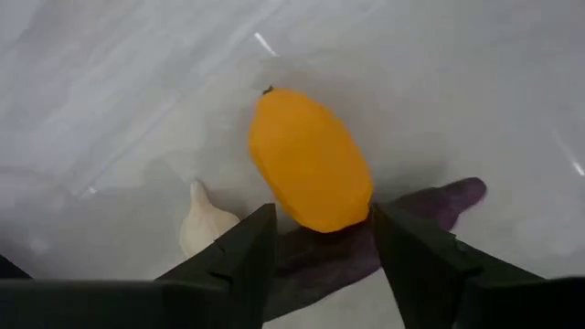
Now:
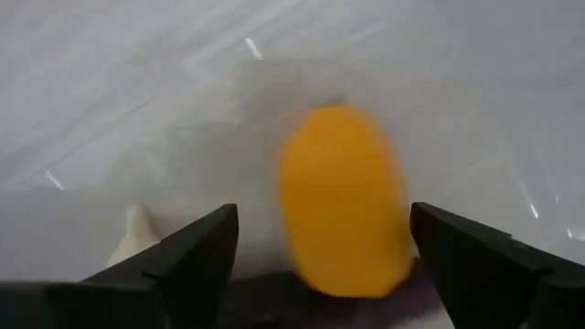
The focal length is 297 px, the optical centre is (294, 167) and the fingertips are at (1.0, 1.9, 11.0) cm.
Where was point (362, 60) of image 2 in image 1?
[354, 43]
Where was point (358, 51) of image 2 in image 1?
[350, 36]
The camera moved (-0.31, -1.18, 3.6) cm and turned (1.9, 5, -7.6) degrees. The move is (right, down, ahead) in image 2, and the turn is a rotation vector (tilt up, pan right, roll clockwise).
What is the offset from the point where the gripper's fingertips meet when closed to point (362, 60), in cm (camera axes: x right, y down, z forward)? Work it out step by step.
Match in image 1: (354, 43)
Lens distortion: small
With the camera's turn undone = (354, 43) rotated by (-1.9, -5, 7.6) degrees = (342, 63)
Shift in x = 342 − 362 = -20 px
Pixels from centre = 342 − 294 = 48 px
Depth = (focal length × move right − pixels from centre × move ahead) ÷ shift = (297 × (-0.31) − 48 × 3.6) ÷ (-20) = (-92.07 − 172.8) ÷ (-20) = -264.87 ÷ (-20) = 13.2 cm
Right of the camera = (x − centre x) × depth ÷ focal length = (362 − 294) × 13.2 ÷ 297 = 3.0 cm
Down from the camera = (y − centre y) × depth ÷ focal length = (60 − 167) × 13.2 ÷ 297 = -4.8 cm
From the fingertips = (right, down, depth) − fingertips = (3.0, -4.8, 13.2) − (1.0, 1.9, 11.0) = (2.0, -6.7, 2.2) cm
Between the fingers? no
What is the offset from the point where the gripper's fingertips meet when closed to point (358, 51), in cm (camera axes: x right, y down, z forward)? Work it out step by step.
Match in image 1: (350, 36)
Lens distortion: small
With the camera's turn undone = (350, 36) rotated by (-1.9, -5, 7.6) degrees = (339, 56)
Shift in x = 339 − 358 = -19 px
Pixels from centre = 339 − 294 = 45 px
Depth = (focal length × move right − pixels from centre × move ahead) ÷ shift = (297 × (-0.31) − 45 × 3.6) ÷ (-19) = (-92.07 − 162) ÷ (-19) = -254.07 ÷ (-19) = 13.4 cm
Right of the camera = (x − centre x) × depth ÷ focal length = (358 − 294) × 13.4 ÷ 297 = 2.9 cm
Down from the camera = (y − centre y) × depth ÷ focal length = (51 − 167) × 13.4 ÷ 297 = -5.2 cm
From the fingertips = (right, down, depth) − fingertips = (2.9, -5.2, 13.4) − (1.0, 1.9, 11.0) = (1.9, -7.1, 2.4) cm
Between the fingers? no
